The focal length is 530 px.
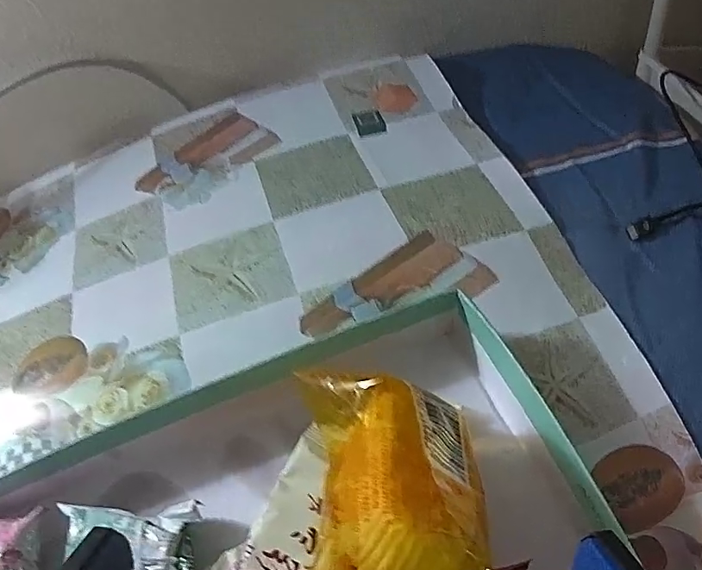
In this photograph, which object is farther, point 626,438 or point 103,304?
point 103,304

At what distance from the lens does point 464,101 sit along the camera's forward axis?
388 mm

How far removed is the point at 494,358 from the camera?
8.85 inches

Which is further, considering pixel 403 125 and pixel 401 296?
pixel 403 125

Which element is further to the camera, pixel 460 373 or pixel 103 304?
pixel 103 304

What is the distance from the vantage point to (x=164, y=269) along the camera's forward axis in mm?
303

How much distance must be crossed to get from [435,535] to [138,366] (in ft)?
0.619

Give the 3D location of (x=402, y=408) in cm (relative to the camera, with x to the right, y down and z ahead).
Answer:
(1.8, 4.2, 17.7)

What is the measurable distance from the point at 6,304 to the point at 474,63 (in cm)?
41.1

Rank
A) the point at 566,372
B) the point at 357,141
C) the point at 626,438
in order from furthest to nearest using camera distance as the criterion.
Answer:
the point at 357,141 → the point at 566,372 → the point at 626,438

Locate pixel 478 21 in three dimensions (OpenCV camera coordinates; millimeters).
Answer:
(111, -239, 425)

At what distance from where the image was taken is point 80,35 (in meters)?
0.326

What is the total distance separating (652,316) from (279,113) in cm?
28.3

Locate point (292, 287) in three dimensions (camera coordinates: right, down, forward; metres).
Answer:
(-0.031, 0.001, 0.282)

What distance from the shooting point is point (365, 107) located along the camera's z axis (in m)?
0.373

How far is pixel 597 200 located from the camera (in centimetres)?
31.3

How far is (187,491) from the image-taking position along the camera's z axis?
0.215 meters

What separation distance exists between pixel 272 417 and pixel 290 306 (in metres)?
0.065

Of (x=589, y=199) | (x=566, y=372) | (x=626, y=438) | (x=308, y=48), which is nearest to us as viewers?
(x=626, y=438)

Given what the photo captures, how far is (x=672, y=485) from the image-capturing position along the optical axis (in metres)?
0.197

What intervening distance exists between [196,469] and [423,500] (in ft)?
0.405

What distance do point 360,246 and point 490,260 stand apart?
0.072 m

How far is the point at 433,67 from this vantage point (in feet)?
1.269
